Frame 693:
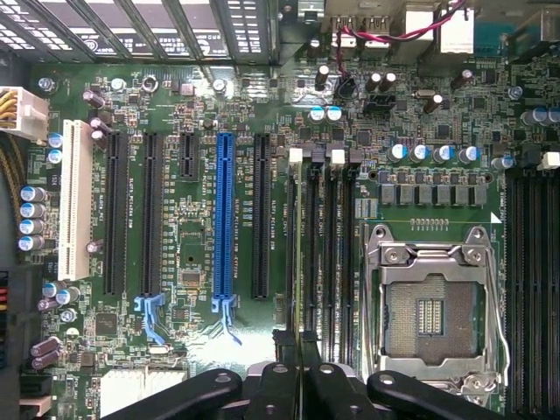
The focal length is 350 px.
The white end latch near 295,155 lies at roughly 0.177 metres from the camera.
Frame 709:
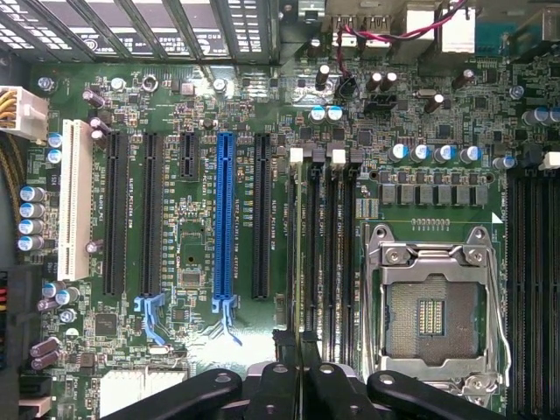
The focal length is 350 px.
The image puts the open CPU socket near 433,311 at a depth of 0.191 metres.
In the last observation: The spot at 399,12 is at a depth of 0.175 metres.
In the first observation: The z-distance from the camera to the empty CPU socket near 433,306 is 0.191 metres.
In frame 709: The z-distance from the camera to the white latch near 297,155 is 0.176 metres.
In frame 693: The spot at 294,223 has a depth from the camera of 0.193 metres.
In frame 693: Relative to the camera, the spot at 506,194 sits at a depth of 0.196 metres.
